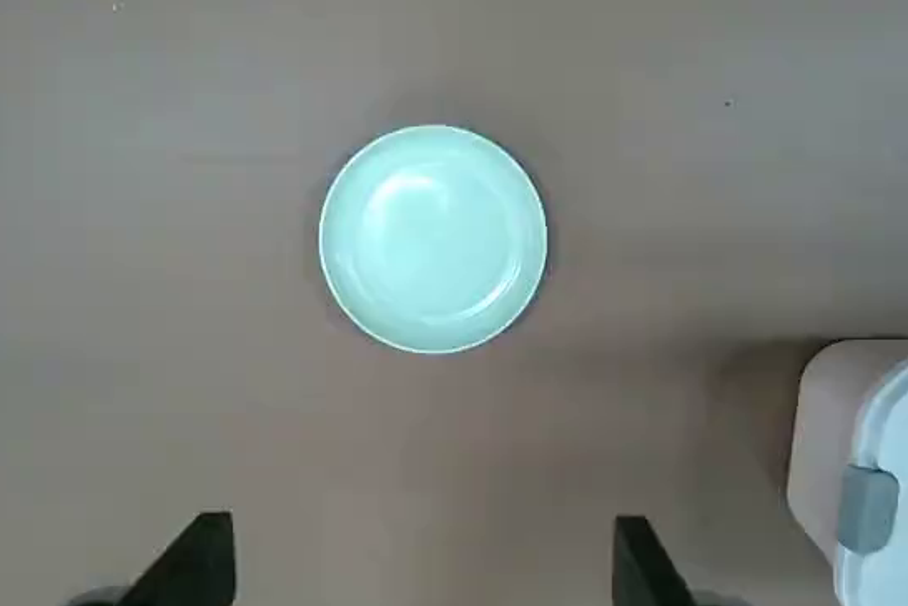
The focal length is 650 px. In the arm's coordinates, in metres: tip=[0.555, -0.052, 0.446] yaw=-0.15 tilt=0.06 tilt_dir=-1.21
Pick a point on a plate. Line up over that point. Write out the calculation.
Plate: pixel (434, 223)
Spot straight below the gripper: (447, 287)
Offset right in the picture ≈ -0.011 m
Offset up in the picture ≈ 0.057 m
Picture right, in the arm's axes = (cos(yaw), sin(yaw)) = (cos(-0.15), sin(-0.15)) = (0.989, -0.149)
Picture up, in the arm's axes = (-sin(yaw), cos(yaw)) = (0.149, 0.989)
Move = offset right × picture right + offset up × picture up = -0.011 × (0.989, -0.149) + 0.057 × (0.149, 0.989) = (-0.002, 0.058) m
Goal = tip + move = (0.555, -0.052) + (-0.002, 0.058) = (0.553, 0.006) m
Length of the move = √((-0.002)² + 0.058²) = 0.058 m
Lined up before the move (within 0.02 m)? 0.058 ≥ 0.02, so no
